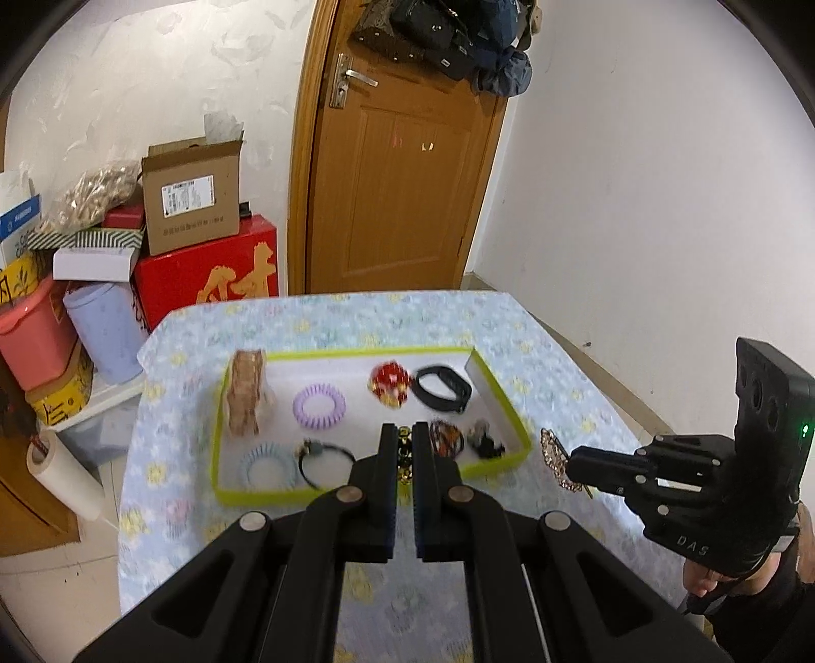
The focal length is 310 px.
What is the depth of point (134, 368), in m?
0.558
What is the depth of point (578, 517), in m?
0.244
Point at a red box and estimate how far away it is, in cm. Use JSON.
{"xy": [230, 268], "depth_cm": 71.0}
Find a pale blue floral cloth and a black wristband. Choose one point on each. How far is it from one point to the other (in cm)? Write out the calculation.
Pale blue floral cloth: pixel (403, 611), depth ≈ 17.0 cm
Black wristband: pixel (445, 374), depth ≈ 35.6 cm
Gap in the image plane ≈ 17.0 cm
Depth gap = 35.6 − 17.0 = 18.6 cm
Total distance = √(gap in the image plane² + depth gap²) = √(17.0² + 18.6²) = 25.2 cm
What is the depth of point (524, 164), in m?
1.183
